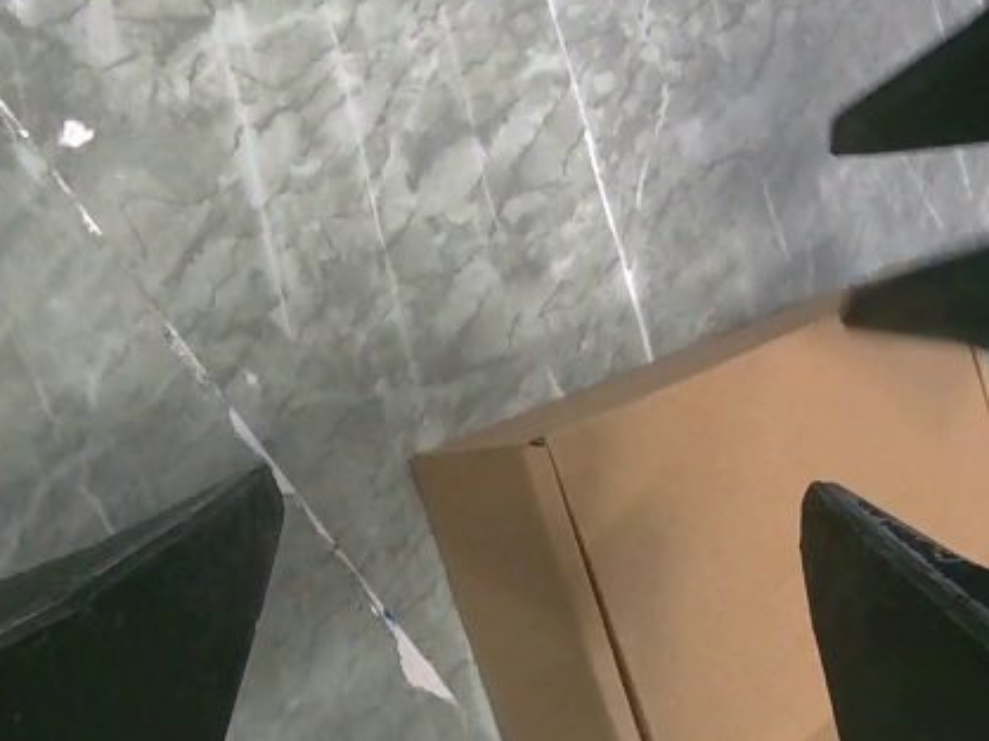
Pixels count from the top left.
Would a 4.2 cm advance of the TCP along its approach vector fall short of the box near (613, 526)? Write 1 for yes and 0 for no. 0
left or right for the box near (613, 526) right
